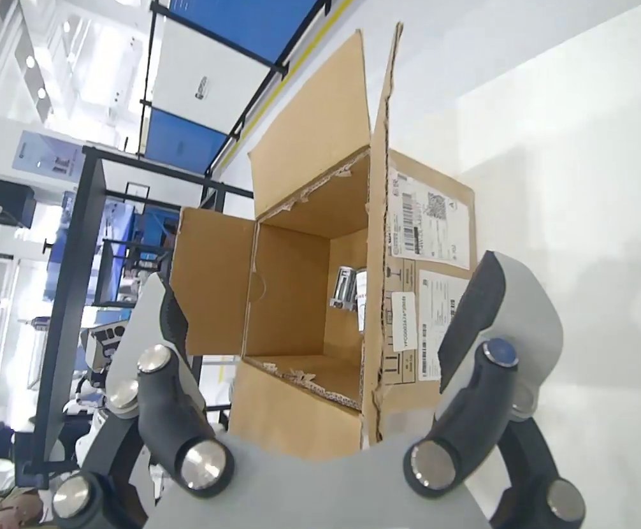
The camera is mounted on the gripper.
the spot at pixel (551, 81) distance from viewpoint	28.7 cm
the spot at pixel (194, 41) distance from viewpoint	236.0 cm
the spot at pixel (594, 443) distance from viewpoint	23.9 cm
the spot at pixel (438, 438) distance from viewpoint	6.7 cm
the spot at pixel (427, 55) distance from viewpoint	127.6 cm
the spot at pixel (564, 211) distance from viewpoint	27.4 cm
